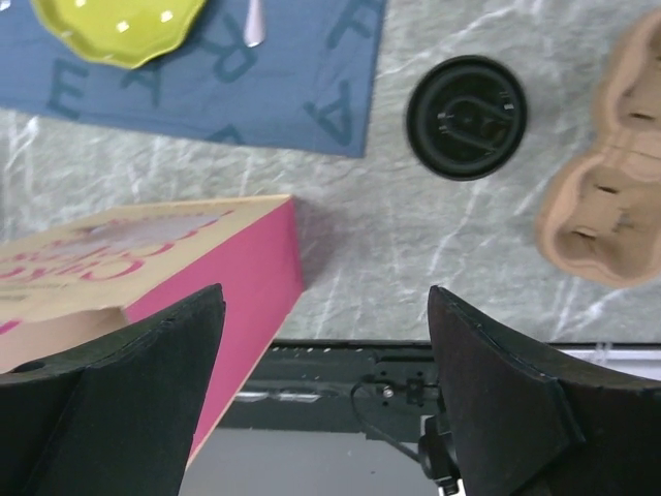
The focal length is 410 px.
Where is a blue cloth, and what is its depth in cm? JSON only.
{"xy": [289, 83], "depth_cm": 39.5}
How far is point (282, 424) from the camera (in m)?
0.507
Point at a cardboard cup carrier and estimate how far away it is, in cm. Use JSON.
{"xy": [610, 186], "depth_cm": 34.7}
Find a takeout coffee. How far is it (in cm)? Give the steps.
Location: (466, 117)
Opposite edges: (421, 80), (511, 155)
Size in the image = √((511 - 421)² + (155 - 80)²) = 117 px
Physical size ≈ 8.5 cm
Depth = focal length × physical size / size in the image = 410 × 8.5 / 117 = 29.8 cm
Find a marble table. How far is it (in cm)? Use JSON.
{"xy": [413, 239], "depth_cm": 42.2}
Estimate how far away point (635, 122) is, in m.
0.320
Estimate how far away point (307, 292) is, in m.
0.458
